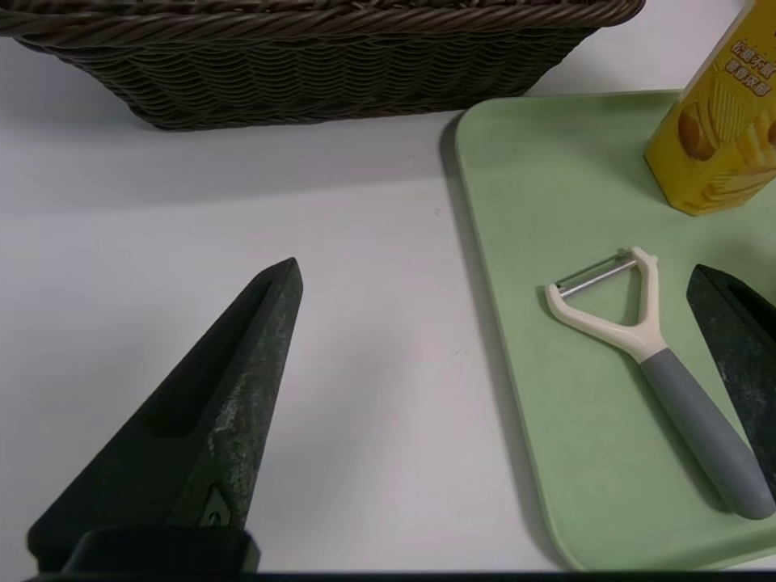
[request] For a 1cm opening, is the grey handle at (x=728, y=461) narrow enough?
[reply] No
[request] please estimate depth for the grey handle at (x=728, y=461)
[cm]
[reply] 23.6
